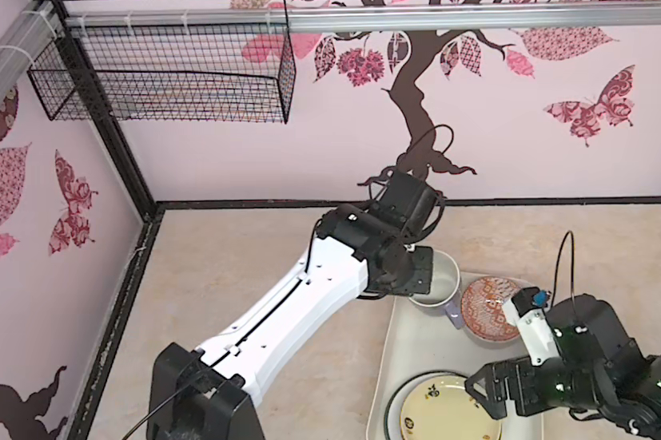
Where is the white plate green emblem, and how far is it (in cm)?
(395, 404), 91.7 cm
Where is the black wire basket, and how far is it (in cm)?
(85, 74), 98.3 cm
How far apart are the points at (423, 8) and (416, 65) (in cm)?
10.8
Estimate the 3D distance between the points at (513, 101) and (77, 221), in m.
0.820
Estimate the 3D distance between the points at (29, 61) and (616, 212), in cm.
106.3
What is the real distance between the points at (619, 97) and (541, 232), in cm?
29.7
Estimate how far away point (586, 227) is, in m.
1.192
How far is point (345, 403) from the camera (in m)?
0.951
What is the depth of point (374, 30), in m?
0.980
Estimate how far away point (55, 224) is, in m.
0.957
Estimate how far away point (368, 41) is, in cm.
99.9
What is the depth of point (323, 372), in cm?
97.9
